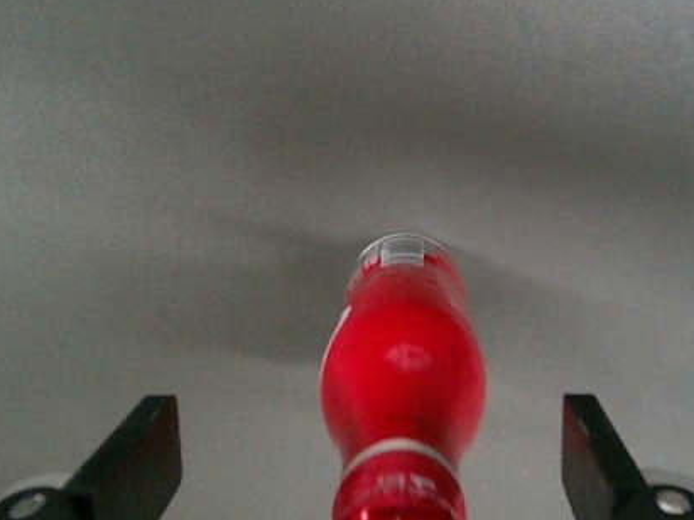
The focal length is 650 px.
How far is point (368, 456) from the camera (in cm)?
14.2
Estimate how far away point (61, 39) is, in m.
0.282
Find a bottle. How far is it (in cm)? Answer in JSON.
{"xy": [402, 367], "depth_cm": 16.9}
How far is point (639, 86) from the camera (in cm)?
28.6
